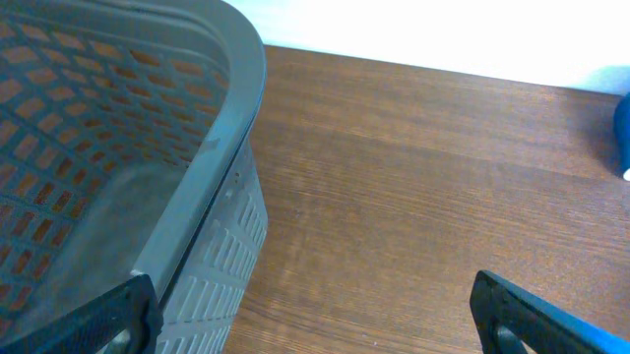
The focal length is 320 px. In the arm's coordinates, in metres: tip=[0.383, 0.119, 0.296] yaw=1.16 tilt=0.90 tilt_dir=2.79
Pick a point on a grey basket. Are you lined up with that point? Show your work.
Grey basket: pixel (132, 75)
Where the gripper would land if lowered straight down: (333, 319)
Gap right in the image ≈ -0.162 m
Gap up in the image ≈ 0.182 m
Image right, in the arm's axes = (cos(yaw), sin(yaw)) = (cos(1.16), sin(1.16)) = (0.399, 0.917)
Image up, in the arm's axes = (-sin(yaw), cos(yaw)) = (-0.917, 0.399)
Move = gap right × image right + gap up × image up = -0.162 × (0.399, 0.917) + 0.182 × (-0.917, 0.399) = (-0.232, -0.076) m
Target = tip + move = (0.383, 0.119) + (-0.232, -0.076) = (0.151, 0.043) m
Distance to move = √((-0.232)² + (-0.076)²) = 0.244 m
Lined up (within 0.02 m)? 0.244 ≥ 0.02, so no
